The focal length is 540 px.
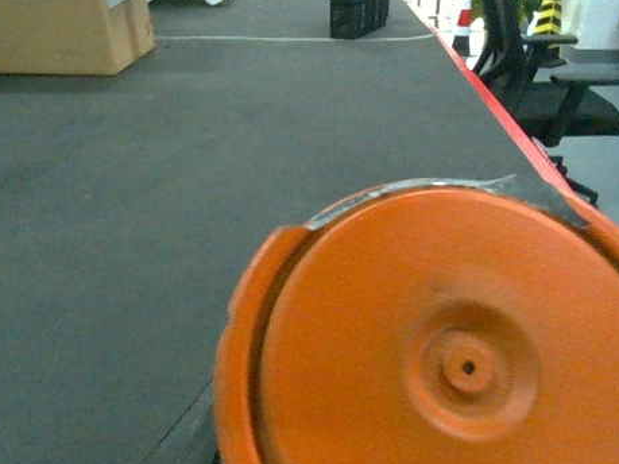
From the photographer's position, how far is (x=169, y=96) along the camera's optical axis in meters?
1.041

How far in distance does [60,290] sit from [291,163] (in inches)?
14.62

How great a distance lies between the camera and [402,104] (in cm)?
100.4

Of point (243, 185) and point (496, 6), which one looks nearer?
point (243, 185)

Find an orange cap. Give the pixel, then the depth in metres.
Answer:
[474,371], 0.069 metres

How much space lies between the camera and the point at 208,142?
2.822ft

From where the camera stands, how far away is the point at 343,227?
7.2cm

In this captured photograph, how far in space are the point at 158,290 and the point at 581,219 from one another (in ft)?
1.661

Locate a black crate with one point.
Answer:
(360, 4)

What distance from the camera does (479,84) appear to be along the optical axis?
1.106 metres

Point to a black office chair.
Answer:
[534, 49]

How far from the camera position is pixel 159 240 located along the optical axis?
0.616 meters

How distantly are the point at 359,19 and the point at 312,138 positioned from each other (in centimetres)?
69.6

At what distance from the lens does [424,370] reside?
7.0cm

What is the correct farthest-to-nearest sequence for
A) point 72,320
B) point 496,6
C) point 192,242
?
point 496,6 > point 192,242 > point 72,320

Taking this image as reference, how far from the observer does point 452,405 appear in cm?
6.9

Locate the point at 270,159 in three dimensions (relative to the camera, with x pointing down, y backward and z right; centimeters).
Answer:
(-10.8, -80.6, -5.8)

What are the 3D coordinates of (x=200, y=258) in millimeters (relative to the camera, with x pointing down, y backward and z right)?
(28, -586, -117)

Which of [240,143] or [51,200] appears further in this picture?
[240,143]

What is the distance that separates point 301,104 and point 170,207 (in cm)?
41.5
